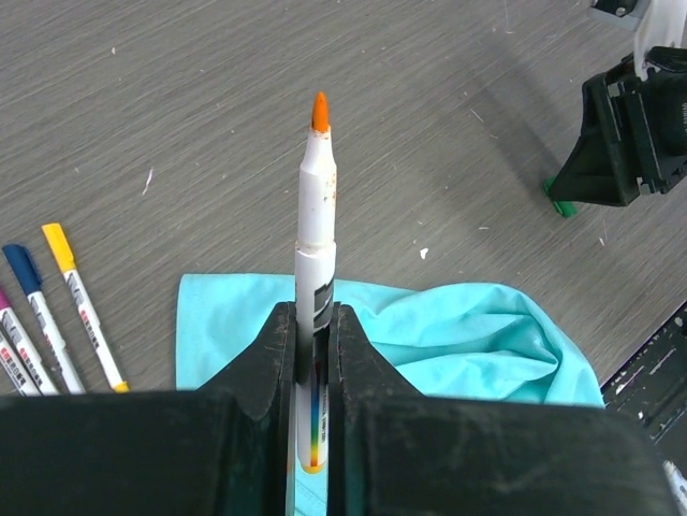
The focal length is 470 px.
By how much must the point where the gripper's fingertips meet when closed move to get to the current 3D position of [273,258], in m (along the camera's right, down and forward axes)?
(-0.047, -0.018, 0.231)

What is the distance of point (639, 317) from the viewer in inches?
17.75

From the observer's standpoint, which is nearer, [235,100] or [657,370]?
[235,100]

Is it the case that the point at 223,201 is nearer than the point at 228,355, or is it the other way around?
the point at 228,355

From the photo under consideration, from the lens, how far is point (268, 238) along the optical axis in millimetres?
383

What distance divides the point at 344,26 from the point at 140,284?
305mm

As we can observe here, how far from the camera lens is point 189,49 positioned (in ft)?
1.321

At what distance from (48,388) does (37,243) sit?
0.110 metres

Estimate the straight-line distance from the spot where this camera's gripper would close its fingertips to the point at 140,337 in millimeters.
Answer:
244

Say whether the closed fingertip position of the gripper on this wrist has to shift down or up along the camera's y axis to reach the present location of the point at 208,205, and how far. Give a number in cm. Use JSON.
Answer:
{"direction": "up", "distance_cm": 6.2}

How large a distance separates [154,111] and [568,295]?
1.323ft

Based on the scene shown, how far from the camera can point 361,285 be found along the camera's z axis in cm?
37.8

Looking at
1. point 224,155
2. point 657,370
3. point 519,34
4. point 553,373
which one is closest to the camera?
point 553,373

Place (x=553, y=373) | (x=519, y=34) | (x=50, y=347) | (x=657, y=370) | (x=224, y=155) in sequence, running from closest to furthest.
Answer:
(x=50, y=347)
(x=553, y=373)
(x=224, y=155)
(x=657, y=370)
(x=519, y=34)

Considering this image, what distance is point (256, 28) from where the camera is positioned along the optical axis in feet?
1.387

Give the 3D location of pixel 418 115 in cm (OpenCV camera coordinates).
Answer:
(6.9, -13.4, 44.3)

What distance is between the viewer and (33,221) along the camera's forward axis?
1.118 feet

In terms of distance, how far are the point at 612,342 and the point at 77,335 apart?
1.499 ft

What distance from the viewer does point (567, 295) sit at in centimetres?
43.8

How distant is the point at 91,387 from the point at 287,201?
0.208 m

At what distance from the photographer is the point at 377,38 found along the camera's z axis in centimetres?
45.1

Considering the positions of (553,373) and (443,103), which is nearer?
(553,373)

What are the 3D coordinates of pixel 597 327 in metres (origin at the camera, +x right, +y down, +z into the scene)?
(0.232, 0.064, 0.438)

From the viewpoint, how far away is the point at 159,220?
364 mm

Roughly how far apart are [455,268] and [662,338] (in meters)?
0.215

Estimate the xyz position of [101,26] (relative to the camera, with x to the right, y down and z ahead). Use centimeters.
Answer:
(-21.0, -20.1, 38.8)

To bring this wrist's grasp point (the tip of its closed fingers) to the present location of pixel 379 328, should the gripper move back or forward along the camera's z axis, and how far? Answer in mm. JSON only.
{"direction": "forward", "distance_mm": 216}
